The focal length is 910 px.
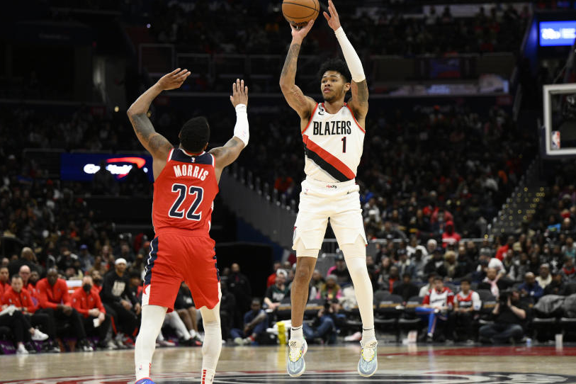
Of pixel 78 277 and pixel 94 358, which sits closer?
pixel 94 358

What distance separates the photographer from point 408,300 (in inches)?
783

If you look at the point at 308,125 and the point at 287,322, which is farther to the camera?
the point at 287,322

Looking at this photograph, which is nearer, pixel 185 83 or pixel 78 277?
pixel 78 277

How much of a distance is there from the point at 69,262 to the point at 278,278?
479cm

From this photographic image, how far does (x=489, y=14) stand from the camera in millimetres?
39749

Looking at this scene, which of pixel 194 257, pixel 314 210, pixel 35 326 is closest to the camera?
pixel 194 257

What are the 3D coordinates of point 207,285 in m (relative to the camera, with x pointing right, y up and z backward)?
(-0.59, -0.69, -6.69)

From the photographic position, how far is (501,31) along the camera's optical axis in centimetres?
3780

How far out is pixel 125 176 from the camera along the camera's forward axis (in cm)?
3022

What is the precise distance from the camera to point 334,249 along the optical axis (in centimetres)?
2465

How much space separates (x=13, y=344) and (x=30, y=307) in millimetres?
740

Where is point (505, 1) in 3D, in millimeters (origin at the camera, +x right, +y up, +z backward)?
(9509, 8316, -40014)

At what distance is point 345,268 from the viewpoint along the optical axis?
72.8 feet

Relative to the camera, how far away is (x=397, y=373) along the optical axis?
1071 cm

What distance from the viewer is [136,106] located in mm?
6818

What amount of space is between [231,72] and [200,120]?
28823 millimetres

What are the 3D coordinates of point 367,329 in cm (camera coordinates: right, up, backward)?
(70, -121, -801)

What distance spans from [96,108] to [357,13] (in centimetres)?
1234

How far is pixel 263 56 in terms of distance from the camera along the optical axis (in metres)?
35.0

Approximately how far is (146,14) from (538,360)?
98.9ft

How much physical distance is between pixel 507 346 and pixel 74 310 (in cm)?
823

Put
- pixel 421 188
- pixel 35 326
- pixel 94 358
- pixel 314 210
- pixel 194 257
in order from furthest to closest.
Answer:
pixel 421 188 > pixel 35 326 > pixel 94 358 > pixel 314 210 > pixel 194 257
